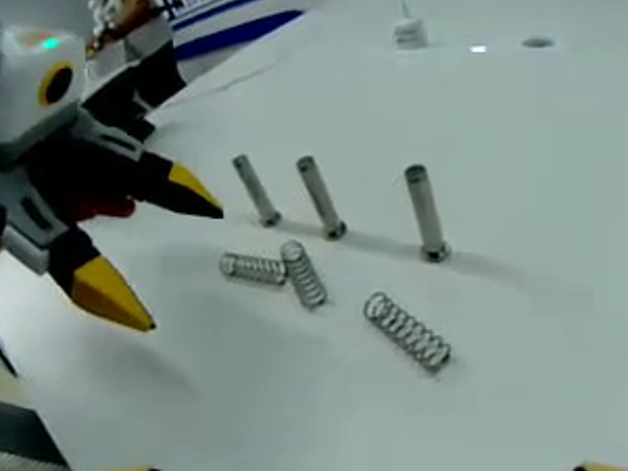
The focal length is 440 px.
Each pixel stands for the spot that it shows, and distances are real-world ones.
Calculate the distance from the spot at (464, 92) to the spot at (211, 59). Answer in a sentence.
The spot at (464, 92) and the spot at (211, 59) sit about 3.584 metres from each other.
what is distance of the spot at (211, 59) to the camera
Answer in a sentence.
The distance between the lens and the spot at (211, 59) is 3.527 metres.
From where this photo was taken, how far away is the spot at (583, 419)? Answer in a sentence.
The camera depth at the spot at (583, 419) is 0.141 metres.
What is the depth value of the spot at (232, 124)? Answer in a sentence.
From the lens, the spot at (232, 124) is about 0.550 metres away.
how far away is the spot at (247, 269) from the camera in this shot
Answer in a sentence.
The distance from the camera to the spot at (247, 269) is 0.287 metres.
